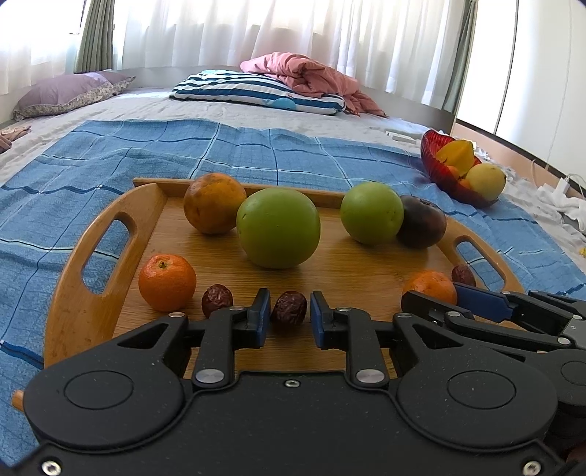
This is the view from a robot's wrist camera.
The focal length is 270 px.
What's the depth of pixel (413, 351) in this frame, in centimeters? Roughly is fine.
About 7 cm
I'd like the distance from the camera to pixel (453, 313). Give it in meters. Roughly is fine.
About 0.12 m
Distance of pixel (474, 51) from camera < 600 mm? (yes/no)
No
